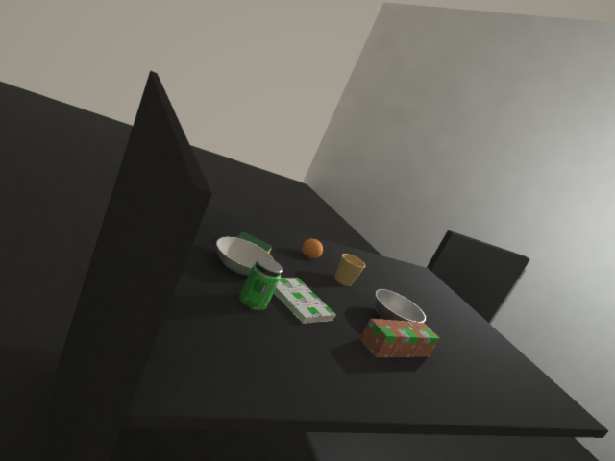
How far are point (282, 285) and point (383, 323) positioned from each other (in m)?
0.278

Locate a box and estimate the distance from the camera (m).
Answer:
(399, 338), 1.096 m

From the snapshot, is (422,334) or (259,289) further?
(422,334)

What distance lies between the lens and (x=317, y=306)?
3.801ft

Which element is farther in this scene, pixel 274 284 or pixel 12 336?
pixel 12 336

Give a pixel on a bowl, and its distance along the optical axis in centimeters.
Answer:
[396,306], 137.4 centimeters

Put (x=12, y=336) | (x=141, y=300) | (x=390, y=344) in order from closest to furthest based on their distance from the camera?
(x=141, y=300)
(x=390, y=344)
(x=12, y=336)

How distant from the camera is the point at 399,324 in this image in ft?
3.809

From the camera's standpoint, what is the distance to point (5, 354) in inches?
61.85

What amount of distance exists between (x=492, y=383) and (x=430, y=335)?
0.241 metres

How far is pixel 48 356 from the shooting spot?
164.3 centimetres

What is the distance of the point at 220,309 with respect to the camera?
986mm

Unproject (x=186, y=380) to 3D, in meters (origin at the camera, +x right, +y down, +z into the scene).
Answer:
(-0.202, 0.252, 0.747)

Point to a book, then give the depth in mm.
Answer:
(303, 302), 1148 mm

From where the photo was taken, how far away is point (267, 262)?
103.9cm

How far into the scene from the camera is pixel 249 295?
103.0 cm

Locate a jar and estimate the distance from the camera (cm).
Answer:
(260,283), 101.6 cm

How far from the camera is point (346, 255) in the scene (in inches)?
57.00

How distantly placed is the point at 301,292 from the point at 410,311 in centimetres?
37.8

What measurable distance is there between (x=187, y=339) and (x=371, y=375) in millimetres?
421

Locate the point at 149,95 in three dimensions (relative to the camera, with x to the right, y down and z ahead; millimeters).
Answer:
(-405, -346, 1145)
